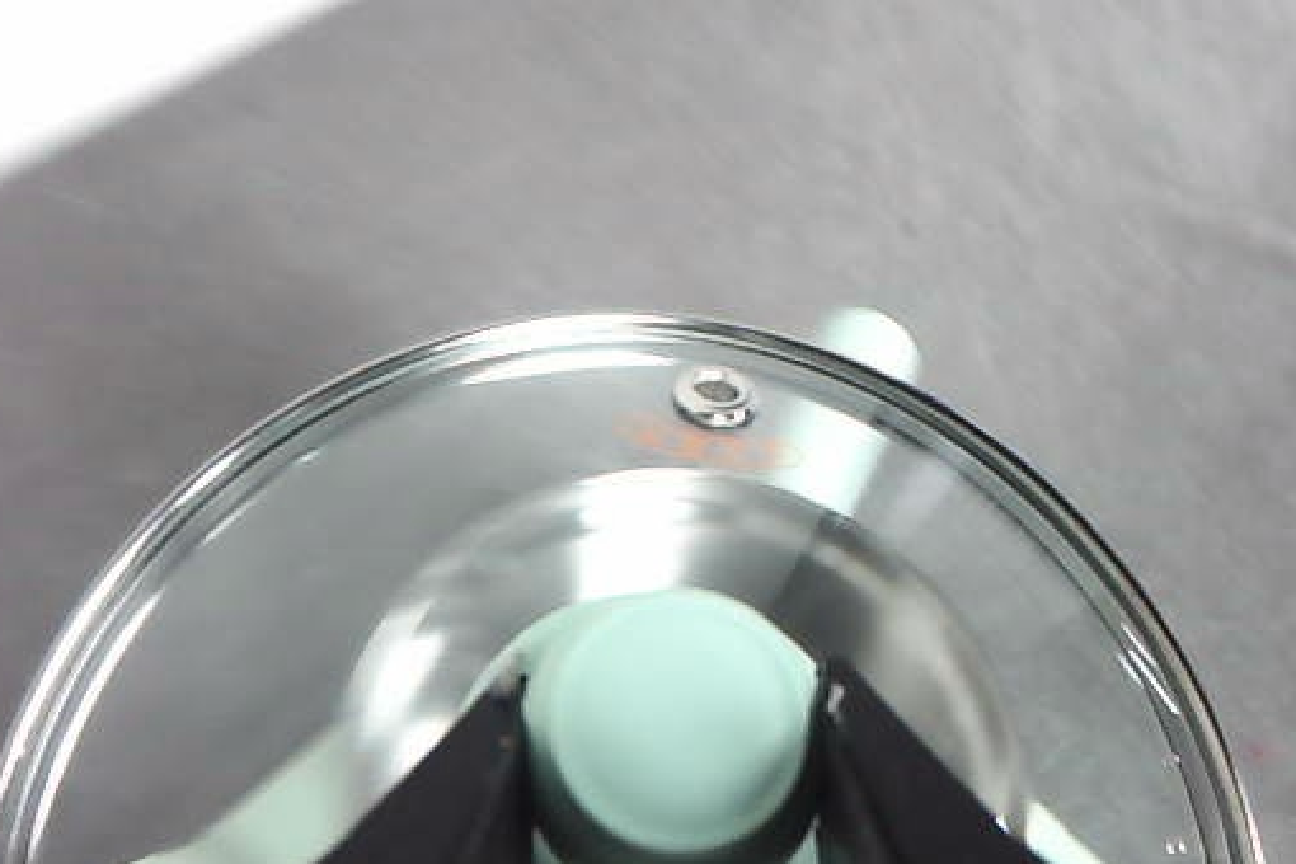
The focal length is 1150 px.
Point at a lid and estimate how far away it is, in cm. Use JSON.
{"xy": [588, 501], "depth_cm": 18.7}
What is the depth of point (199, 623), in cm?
16.2
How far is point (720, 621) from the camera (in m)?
0.118
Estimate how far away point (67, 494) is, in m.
0.426
